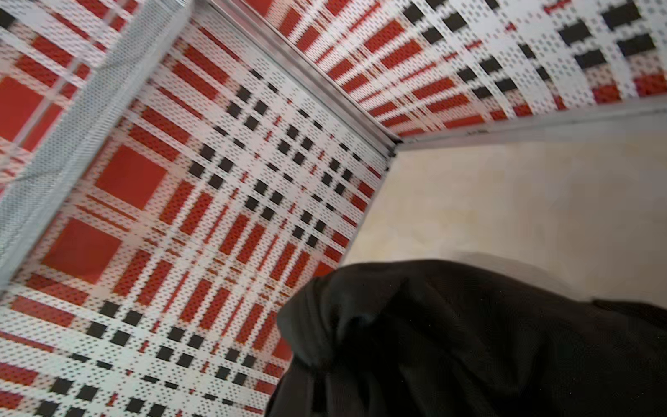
Operator: Please tell me whether the surface at 654,1 or the surface at 27,258 is farther from the camera. Tell me briefly.
Robot: The surface at 27,258.
Operator: Depth to the surface at 416,204, please. In inches, please. Tell me briefly.
Robot: It's roughly 16.1 inches from the lens.
Operator: Need the closer of the surface at 508,95 and the surface at 326,78 to the camera. Tell me briefly.
Robot: The surface at 508,95 is in front.
Operator: Camera distance of the surface at 243,66 (inches)? Tell me briefly.
Robot: It's 17.9 inches away.
Operator: Depth to the surface at 274,195, please. In inches, please. Tell me briefly.
Robot: It's about 19.9 inches away.
Operator: How far apart are the surface at 654,1 and the surface at 274,195 in real space, point to point (inches)? Tell me briefly.
Robot: Close to 18.6 inches.
Operator: If you stretched a string from the surface at 508,95 straight to the surface at 416,204, how long would it be (inches)? Tell me briefly.
Robot: Looks like 6.8 inches.
Operator: how far between the surface at 27,258 and the surface at 326,78
In inches, please. Tell me briefly.
Robot: About 19.8 inches apart.
